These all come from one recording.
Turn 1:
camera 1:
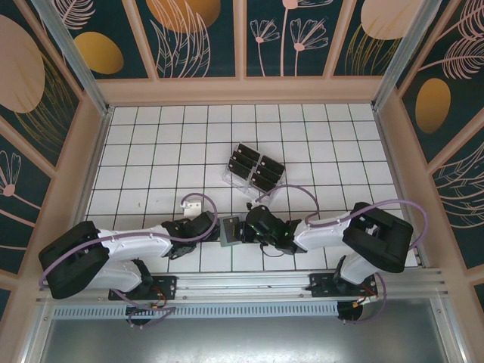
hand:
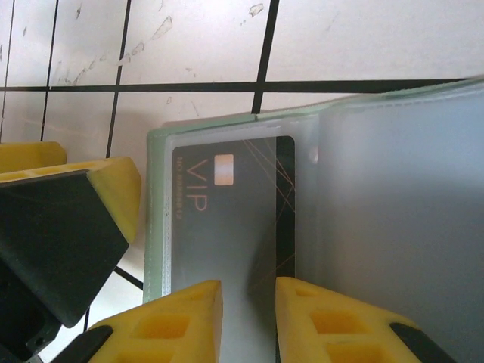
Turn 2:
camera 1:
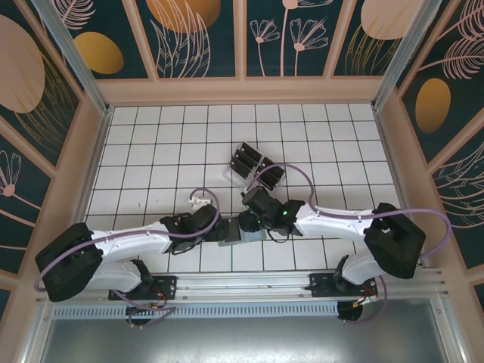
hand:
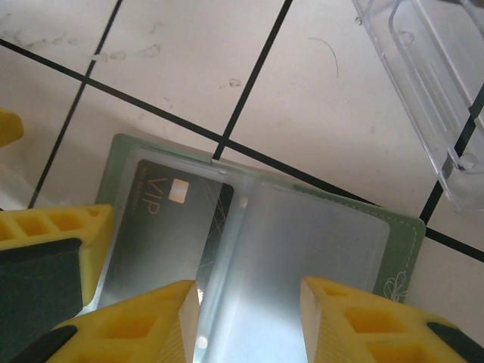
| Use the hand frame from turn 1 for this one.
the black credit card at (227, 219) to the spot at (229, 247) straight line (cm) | 1.1 |
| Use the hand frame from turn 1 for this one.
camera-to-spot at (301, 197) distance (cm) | 10.0 |
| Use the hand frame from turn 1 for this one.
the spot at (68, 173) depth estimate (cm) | 10.3 |
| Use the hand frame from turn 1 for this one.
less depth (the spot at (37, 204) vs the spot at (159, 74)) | spot at (37, 204) |
